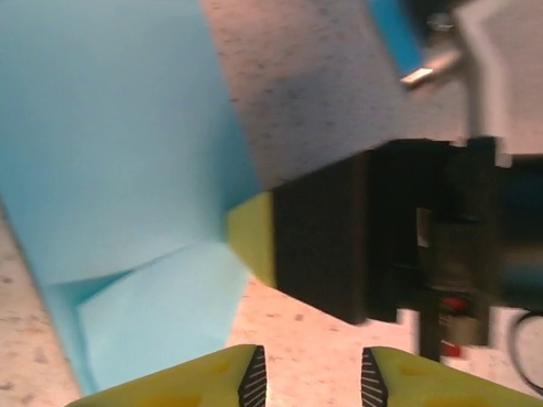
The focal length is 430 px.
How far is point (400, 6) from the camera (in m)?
0.14
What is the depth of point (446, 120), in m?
0.30
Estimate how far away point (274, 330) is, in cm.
19.7
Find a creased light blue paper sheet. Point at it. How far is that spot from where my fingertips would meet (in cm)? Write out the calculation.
Where the fingertips would meet: at (314, 365), depth ≈ 9.3 cm
Creased light blue paper sheet: at (94, 98), depth ≈ 15.4 cm
Forward = object depth - fingertip depth = 15.4 - 9.3 = 6.1 cm
Right of the fingertips ≈ -7.8 cm
Down from the fingertips ≈ -7.4 cm
Straight-line distance = √(forward² + right² + down²) = √(6.1² + (-7.8)² + (-7.4)²) = 12.4 cm
